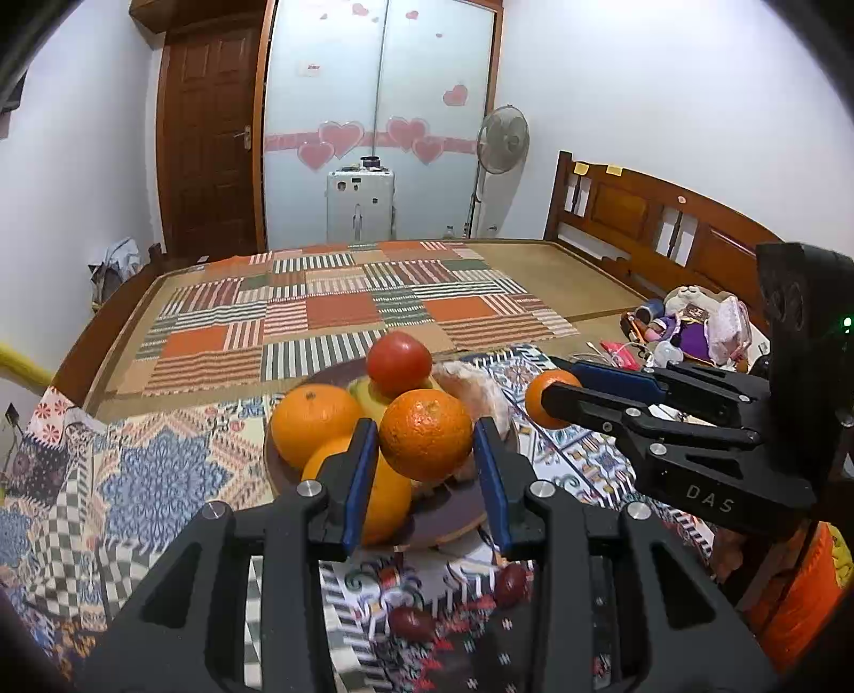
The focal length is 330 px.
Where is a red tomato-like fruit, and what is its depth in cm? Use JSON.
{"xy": [398, 359], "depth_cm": 23.3}
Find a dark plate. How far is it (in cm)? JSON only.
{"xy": [443, 516], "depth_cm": 19.3}
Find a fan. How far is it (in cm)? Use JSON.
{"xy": [502, 138], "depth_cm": 152.1}
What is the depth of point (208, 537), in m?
0.053
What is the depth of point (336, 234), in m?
1.686
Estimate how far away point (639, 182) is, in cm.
106.7
